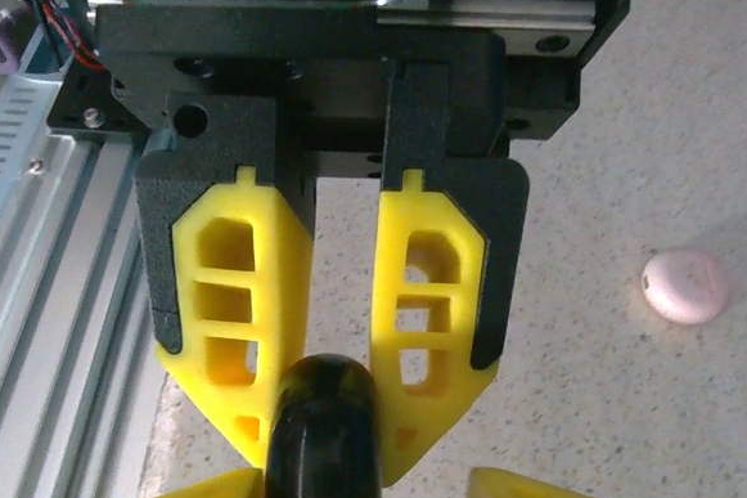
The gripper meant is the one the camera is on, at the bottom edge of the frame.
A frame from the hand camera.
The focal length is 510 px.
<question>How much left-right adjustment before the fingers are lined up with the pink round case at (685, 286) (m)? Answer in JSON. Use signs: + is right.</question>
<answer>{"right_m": 0.190}</answer>
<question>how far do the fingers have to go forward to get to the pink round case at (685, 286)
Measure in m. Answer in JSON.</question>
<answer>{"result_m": 0.202}</answer>
